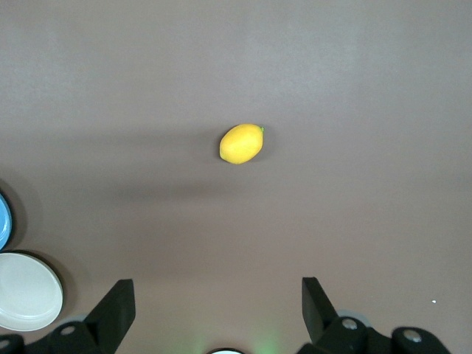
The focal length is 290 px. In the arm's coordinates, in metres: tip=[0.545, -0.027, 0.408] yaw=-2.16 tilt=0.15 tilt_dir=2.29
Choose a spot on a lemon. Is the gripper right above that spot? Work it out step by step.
Lemon: at (240, 144)
Spot straight below the gripper: (237, 159)
Error right in the picture ≈ 0.006 m
Error up in the picture ≈ 0.028 m
Picture right, in the arm's axes = (cos(yaw), sin(yaw)) = (cos(-2.16), sin(-2.16)) = (-0.556, -0.831)
Picture up, in the arm's axes = (-sin(yaw), cos(yaw)) = (0.831, -0.556)
Move = error right × picture right + error up × picture up = 0.006 × (-0.556, -0.831) + 0.028 × (0.831, -0.556) = (0.020, -0.021) m
Target = tip + move = (0.545, -0.027) + (0.020, -0.021) = (0.565, -0.048) m
Length of the move = √(0.020² + (-0.021)²) = 0.029 m
Lined up (within 0.02 m)? 0.029 ≥ 0.02, so no
